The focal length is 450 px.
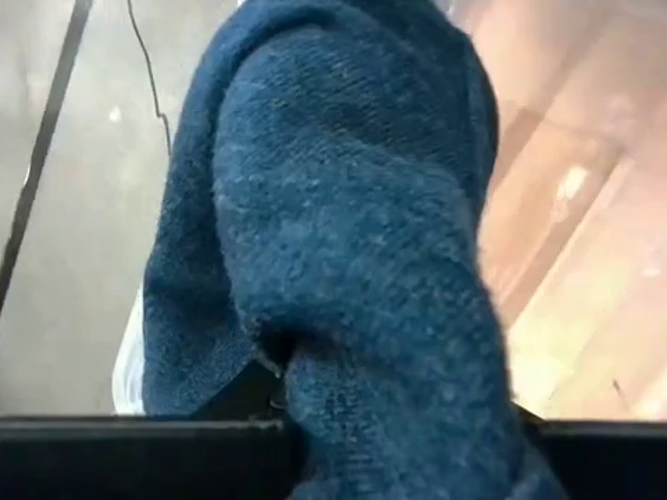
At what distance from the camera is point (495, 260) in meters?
0.293

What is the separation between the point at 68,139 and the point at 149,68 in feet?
1.399

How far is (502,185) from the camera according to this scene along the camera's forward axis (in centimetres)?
28.7

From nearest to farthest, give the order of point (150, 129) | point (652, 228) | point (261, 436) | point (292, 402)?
point (261, 436) < point (292, 402) < point (652, 228) < point (150, 129)

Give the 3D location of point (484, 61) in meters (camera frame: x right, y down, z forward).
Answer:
(0.090, -0.114, 0.280)

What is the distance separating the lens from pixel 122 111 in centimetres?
138.9

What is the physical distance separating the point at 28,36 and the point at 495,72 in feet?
5.921

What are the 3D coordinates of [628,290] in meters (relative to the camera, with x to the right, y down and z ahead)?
(0.169, 0.024, 0.271)

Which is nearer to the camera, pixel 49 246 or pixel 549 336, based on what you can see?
pixel 549 336

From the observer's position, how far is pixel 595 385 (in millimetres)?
284

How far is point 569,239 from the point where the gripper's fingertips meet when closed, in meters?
0.219

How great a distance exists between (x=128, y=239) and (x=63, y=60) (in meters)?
0.649

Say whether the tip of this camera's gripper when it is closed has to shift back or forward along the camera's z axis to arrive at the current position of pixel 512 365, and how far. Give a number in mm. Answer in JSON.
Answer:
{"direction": "forward", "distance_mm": 189}

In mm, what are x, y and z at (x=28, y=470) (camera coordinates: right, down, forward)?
(-24, 17, 33)

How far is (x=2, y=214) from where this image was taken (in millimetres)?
1653

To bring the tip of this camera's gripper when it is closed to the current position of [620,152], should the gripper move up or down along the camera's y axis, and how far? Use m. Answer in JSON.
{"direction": "up", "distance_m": 0.075}

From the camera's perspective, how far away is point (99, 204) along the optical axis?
4.824 feet

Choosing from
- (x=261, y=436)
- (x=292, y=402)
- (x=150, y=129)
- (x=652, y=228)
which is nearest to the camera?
(x=261, y=436)

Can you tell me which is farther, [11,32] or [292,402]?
[11,32]

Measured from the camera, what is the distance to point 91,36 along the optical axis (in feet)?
4.582

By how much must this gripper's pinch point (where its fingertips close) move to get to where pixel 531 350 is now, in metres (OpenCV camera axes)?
(0.123, 0.044, 0.184)

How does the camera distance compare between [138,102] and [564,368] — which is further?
[138,102]

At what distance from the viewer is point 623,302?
0.273 metres

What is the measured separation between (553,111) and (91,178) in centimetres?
154.1

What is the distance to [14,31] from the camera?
59.52 inches

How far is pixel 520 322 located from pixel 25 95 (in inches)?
72.77

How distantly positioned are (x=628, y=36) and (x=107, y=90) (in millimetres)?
1505
